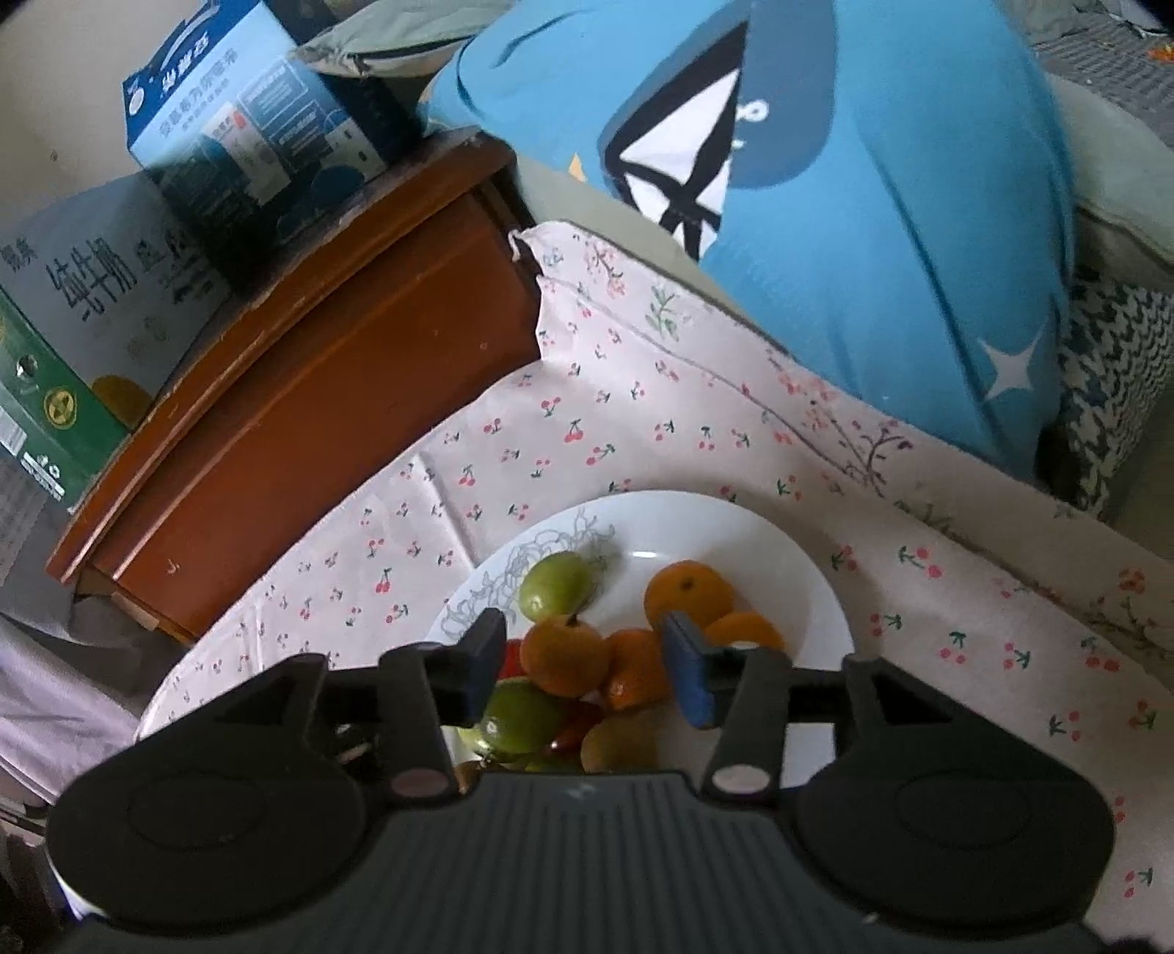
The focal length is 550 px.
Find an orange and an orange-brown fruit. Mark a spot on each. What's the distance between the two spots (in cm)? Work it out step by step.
Orange: pixel (690, 588), depth ≈ 20.3 cm
Orange-brown fruit: pixel (564, 654), depth ≈ 18.4 cm
Offset in the image plane ≈ 5.1 cm
Depth offset = 20.3 - 18.4 = 1.9 cm
Total distance = √(offset in the image plane² + depth offset²) = √(5.1² + 1.9²) = 5.4 cm
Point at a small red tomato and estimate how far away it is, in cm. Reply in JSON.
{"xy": [585, 713], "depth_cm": 19.8}
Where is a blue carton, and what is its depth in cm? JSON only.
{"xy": [250, 144], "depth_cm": 38.4}
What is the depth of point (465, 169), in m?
0.29
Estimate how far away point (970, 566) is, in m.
0.15
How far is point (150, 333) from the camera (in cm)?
34.4
